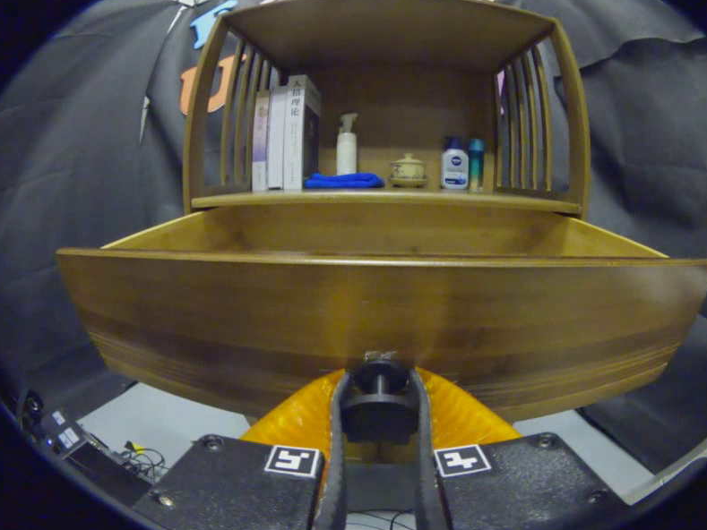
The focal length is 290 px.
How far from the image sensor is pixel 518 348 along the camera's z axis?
0.133 m

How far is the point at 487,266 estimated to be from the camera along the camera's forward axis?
12.2cm

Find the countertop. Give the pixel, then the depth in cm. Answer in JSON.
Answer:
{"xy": [384, 195], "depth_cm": 32.0}

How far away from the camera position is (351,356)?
0.141 metres

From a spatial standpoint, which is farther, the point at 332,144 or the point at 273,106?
the point at 332,144

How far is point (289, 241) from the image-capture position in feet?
1.332

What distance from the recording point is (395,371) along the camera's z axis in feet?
0.410

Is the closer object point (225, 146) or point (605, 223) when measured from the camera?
point (225, 146)

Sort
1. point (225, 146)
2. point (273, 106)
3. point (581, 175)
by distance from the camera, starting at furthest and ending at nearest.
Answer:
point (273, 106) > point (225, 146) > point (581, 175)

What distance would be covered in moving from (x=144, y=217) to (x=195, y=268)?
113.9cm

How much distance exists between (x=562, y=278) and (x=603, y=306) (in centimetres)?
4.6

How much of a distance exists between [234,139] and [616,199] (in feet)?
3.336

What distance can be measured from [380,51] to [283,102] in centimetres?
26.0

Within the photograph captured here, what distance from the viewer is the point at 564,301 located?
122 millimetres

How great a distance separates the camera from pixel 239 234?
41.2cm

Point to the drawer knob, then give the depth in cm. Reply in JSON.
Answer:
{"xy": [378, 379], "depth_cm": 12.2}

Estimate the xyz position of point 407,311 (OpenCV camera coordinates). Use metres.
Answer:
(0.025, 0.025, 0.132)

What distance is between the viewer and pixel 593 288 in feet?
0.388

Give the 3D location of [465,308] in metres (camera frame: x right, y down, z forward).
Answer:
(0.053, 0.024, 0.129)

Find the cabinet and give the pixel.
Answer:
[390,29]
